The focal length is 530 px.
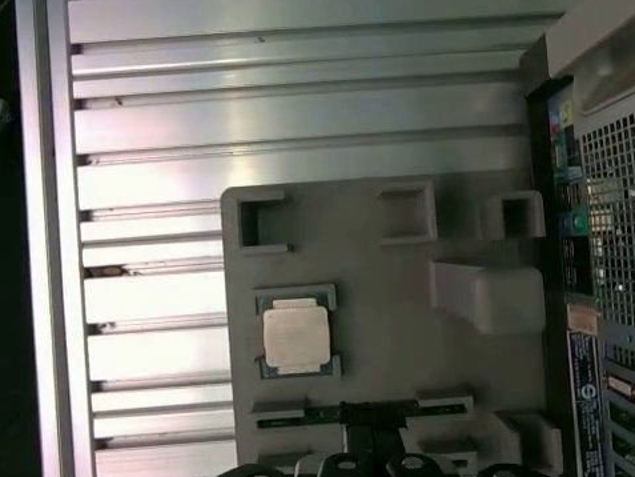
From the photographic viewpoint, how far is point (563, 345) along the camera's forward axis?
353 mm

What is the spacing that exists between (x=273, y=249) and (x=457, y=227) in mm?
130

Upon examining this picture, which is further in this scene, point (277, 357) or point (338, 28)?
point (338, 28)

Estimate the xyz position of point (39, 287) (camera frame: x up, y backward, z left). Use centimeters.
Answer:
(-3.4, -37.2, 19.3)

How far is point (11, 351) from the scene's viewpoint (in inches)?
45.85

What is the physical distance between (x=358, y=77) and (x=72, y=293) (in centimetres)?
25.1

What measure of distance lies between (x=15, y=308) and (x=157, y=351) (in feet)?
3.156

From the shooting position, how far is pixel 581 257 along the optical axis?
1.065ft

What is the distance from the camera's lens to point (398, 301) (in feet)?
1.191

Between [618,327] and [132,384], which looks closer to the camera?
[618,327]

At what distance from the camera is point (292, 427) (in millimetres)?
342

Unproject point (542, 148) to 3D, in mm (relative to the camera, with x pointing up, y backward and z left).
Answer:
(61, -349, -153)

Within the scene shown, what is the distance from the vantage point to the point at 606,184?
0.289 m

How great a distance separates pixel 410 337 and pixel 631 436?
0.480 feet

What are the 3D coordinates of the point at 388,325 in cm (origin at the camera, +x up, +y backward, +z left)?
(-6.0, -36.3, -4.9)

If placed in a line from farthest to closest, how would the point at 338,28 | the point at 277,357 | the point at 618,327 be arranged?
1. the point at 338,28
2. the point at 277,357
3. the point at 618,327

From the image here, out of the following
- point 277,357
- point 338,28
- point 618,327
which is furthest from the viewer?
point 338,28

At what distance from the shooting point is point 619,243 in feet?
0.919

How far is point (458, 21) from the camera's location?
1.211 ft

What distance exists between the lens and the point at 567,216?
336mm

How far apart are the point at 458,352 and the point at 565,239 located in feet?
0.344

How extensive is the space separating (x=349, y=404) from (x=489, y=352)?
10.3cm

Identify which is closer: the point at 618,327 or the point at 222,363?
the point at 618,327
